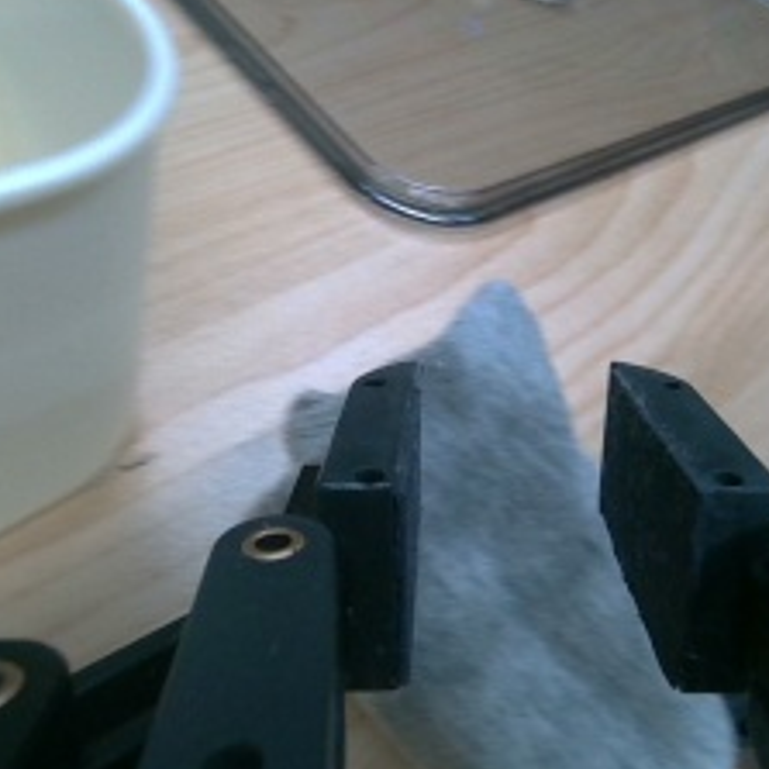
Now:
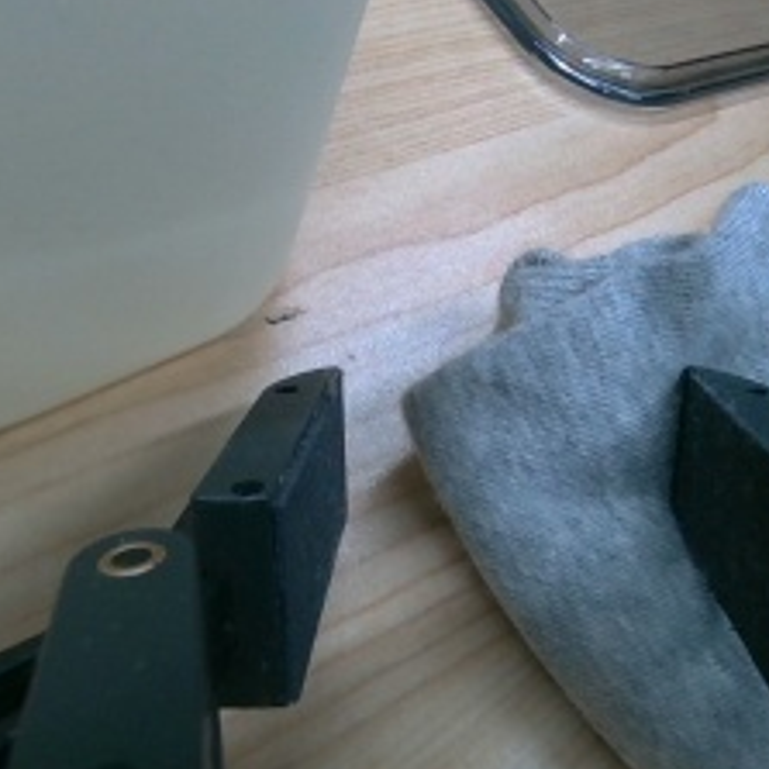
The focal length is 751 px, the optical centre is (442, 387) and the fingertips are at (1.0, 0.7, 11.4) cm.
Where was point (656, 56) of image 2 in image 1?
[474, 181]
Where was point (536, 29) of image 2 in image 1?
[360, 170]
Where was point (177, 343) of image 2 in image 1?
[34, 501]
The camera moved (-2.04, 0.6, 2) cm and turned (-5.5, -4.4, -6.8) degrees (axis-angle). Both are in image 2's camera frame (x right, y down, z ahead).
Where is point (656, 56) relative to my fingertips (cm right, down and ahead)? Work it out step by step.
Match in image 1: (474, 181)
Lens distortion: small
With the camera's turn undone = (474, 181) rotated by (5.5, 4.4, 6.8) degrees = (564, 108)
Shift in x = 564 - 656 = -92 px
Pixels from centre = 564 - 442 = 122 px
Depth = (focal length × move right - pixels from centre × move ahead) / shift = (751 × (-2.04) - 122 × 2) / (-92) = (-1532.04 - 244) / (-92) = -1776.04 / (-92) = 19.3 cm
Right of the camera = (x - centre x) × depth / focal length = (656 - 442) × 19.3 / 751 = 5.5 cm
Down from the camera = (y - centre y) × depth / focal length = (56 - 387) × 19.3 / 751 = -8.5 cm
Offset = (right, down, depth) - fingertips = (5.5, -8.5, 19.3) - (1.0, 0.7, 11.4) = (4.5, -9.2, 7.9) cm
Between the fingers? no
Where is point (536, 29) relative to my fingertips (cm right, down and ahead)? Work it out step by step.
Match in image 1: (360, 170)
Lens distortion: small
With the camera's turn undone = (360, 170) rotated by (5.5, 4.4, 6.8) degrees = (447, 86)
Shift in x = 447 - 536 = -89 px
Pixels from centre = 447 - 442 = 5 px
Depth = (focal length × move right - pixels from centre × move ahead) / shift = (751 × (-2.04) - 5 × 2) / (-89) = (-1532.04 - 10) / (-89) = -1542.04 / (-89) = 17.3 cm
Right of the camera = (x - centre x) × depth / focal length = (536 - 442) × 17.3 / 751 = 2.2 cm
Down from the camera = (y - centre y) × depth / focal length = (29 - 387) × 17.3 / 751 = -8.2 cm
Offset = (right, down, depth) - fingertips = (2.2, -8.2, 17.3) - (1.0, 0.7, 11.4) = (1.2, -8.9, 5.9) cm
Between the fingers? no
